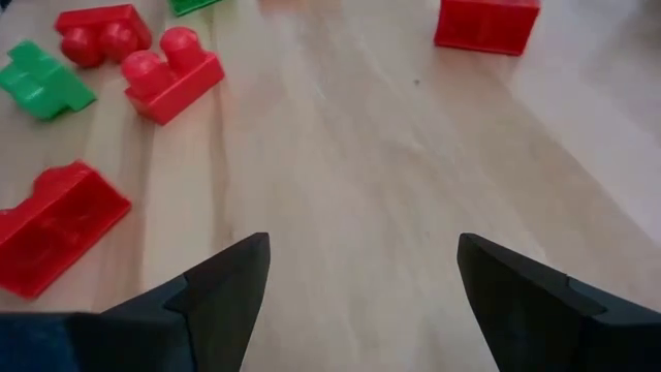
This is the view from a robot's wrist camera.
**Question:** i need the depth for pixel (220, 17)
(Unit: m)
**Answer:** Around 0.323 metres.

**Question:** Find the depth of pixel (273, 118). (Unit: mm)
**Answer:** About 228 millimetres.

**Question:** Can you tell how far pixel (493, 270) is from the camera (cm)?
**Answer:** I'd estimate 8.6 centimetres.

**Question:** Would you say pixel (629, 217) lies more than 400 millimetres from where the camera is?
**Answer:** no

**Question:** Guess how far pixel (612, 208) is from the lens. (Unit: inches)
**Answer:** Maybe 6.5 inches.

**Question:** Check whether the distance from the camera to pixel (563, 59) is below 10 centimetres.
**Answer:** no

